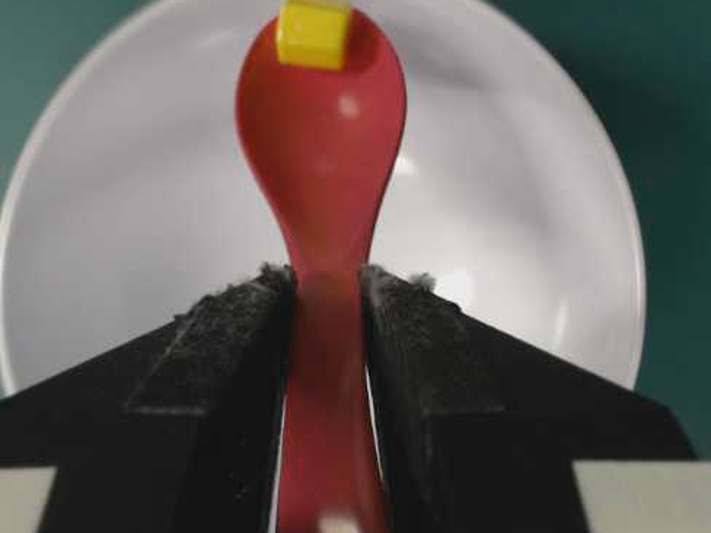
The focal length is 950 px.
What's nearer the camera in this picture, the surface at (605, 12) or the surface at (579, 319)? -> The surface at (579, 319) is nearer.
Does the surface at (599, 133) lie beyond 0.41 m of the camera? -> No
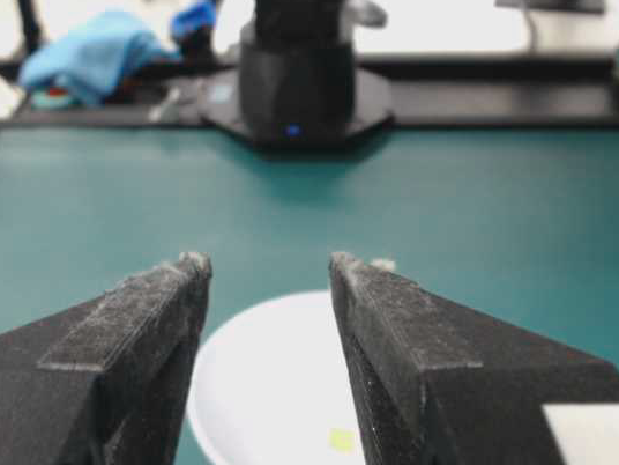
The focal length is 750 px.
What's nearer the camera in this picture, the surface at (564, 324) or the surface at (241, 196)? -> The surface at (564, 324) is nearer.
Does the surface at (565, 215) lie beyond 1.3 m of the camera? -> No
